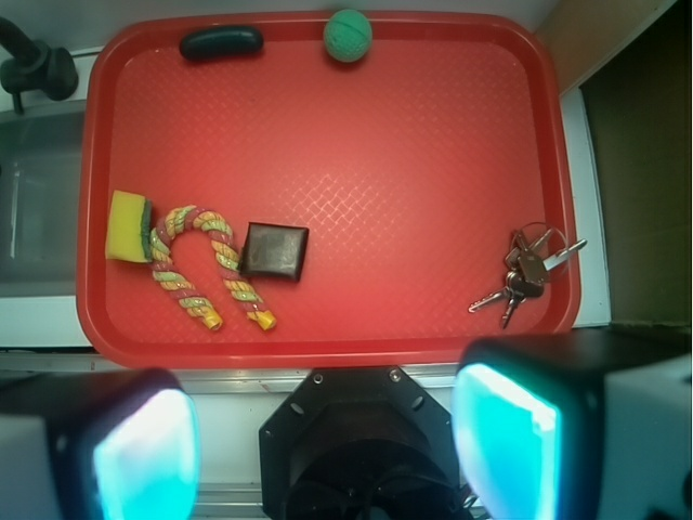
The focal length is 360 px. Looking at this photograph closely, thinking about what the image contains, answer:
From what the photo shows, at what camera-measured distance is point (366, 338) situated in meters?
0.299

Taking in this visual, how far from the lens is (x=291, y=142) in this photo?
311 mm

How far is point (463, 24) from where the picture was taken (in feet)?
1.025

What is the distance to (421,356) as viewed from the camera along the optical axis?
0.285 m

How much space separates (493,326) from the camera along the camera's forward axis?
29.9cm

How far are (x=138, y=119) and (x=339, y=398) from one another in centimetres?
29.9

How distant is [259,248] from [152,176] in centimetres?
12.1

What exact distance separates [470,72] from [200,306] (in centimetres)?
31.8

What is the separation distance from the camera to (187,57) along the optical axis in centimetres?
31.0

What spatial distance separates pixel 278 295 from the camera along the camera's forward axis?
29.9cm

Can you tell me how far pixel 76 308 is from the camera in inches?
11.82

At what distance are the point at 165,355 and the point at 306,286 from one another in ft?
0.419

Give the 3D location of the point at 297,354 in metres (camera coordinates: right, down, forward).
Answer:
(-0.025, 0.071, 0.284)

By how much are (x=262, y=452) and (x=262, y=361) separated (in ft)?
0.236

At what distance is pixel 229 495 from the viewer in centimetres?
28.8

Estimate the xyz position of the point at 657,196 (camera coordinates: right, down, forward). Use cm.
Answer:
(25.7, -5.4, 25.5)

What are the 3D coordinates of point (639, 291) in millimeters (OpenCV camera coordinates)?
(260, 22, 278)

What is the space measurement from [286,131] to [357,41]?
3.86 inches
